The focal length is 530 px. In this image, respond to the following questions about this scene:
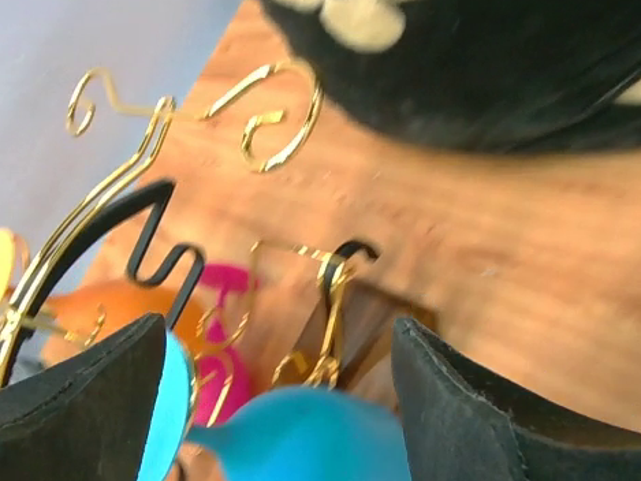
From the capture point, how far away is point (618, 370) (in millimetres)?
358

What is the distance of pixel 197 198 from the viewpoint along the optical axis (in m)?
0.71

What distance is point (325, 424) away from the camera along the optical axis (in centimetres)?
25.8

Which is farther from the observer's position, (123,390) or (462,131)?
(462,131)

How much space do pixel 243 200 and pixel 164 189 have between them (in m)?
0.36

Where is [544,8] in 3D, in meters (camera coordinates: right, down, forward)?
(0.118, -0.122, 0.288)

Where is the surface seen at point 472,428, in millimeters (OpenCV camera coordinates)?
(23, 29, 81)

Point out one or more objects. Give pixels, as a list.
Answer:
- blue glass bowl [310, 462]

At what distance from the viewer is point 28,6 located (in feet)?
2.32

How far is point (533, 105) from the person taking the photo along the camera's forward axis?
0.35m

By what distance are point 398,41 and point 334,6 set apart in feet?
0.14

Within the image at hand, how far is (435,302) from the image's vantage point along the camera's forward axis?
1.489 ft

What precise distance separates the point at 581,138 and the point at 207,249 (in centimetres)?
43.0

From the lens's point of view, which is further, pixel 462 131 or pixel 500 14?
pixel 462 131

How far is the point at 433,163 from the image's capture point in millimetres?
516

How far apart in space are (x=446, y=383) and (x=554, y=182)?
1.275 ft

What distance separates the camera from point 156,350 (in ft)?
0.45

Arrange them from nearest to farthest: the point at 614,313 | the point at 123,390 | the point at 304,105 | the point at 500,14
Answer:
the point at 123,390, the point at 500,14, the point at 614,313, the point at 304,105
